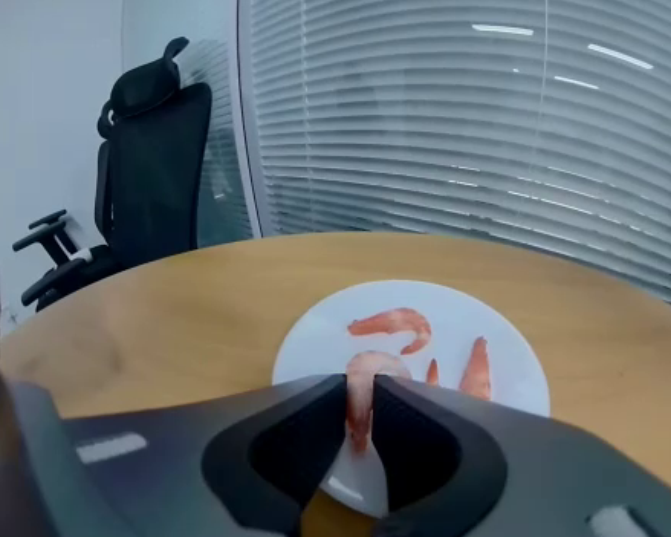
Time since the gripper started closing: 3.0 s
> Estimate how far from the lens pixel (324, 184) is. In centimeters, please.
It's about 42.8cm away.
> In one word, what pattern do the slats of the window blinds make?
Stripes
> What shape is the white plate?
Round
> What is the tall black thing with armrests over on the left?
It is an office chair with a headrest.
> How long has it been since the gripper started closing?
It has been 3.0 s since the gripper started closing.
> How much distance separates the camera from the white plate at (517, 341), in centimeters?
Somewhere near 11.8cm.
